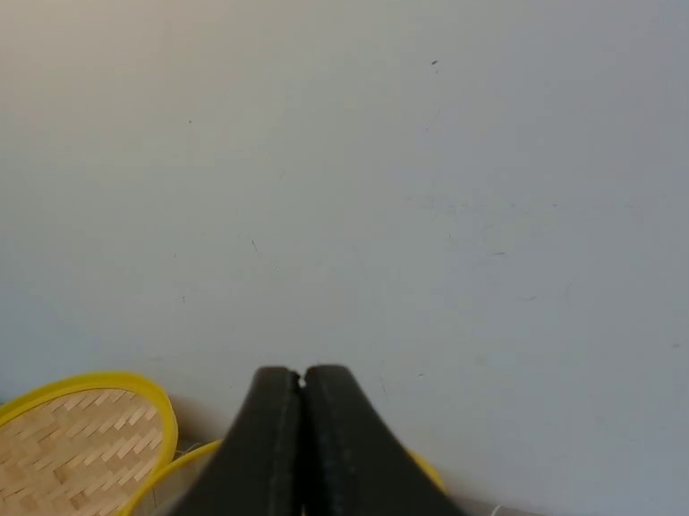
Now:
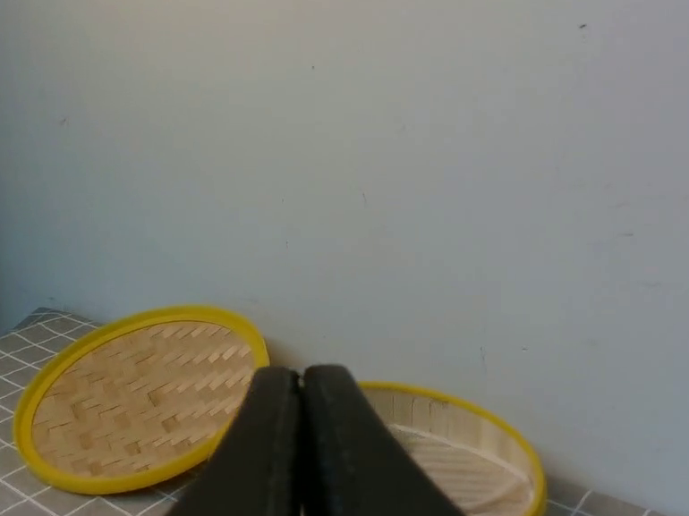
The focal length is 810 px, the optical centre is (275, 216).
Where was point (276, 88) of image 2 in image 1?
[154, 146]
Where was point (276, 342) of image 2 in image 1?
[182, 400]
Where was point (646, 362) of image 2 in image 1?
[530, 374]
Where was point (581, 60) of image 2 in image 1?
[434, 96]
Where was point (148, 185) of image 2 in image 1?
[37, 255]
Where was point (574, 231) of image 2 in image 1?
[450, 257]
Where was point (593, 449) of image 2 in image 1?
[494, 464]
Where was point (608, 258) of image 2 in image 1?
[482, 279]
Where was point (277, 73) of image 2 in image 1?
[154, 132]
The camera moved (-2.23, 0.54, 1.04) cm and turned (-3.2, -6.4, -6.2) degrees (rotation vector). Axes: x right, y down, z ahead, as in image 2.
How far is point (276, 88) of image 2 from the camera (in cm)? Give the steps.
Match in image 1: (154, 146)
Lens distortion: small
With the camera's turn undone = (154, 146) rotated by (3.2, 6.4, 6.2) degrees = (255, 93)
Parallax in x = 255 - 276 = -21 px
Pixels from centre = 255 - 275 = -20 px
Depth = (focal length * move right - pixels from centre * move ahead) / parallax = (810 * (-2.23) - (-20) * 1.04) / (-21) = (-1806.3 - (-20.8)) / (-21) = -1785.5 / (-21) = 85.0 cm
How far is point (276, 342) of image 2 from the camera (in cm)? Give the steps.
Match in image 1: (182, 400)
Lens distortion: small
With the camera's turn undone = (182, 400) rotated by (3.2, 6.4, 6.2) degrees = (257, 346)
Parallax in x = 257 - 276 = -19 px
Pixels from centre = 257 - 275 = -18 px
Depth = (focal length * move right - pixels from centre * move ahead) / parallax = (810 * (-2.23) - (-18) * 1.04) / (-19) = (-1806.3 - (-18.72)) / (-19) = -1787.58 / (-19) = 94.1 cm
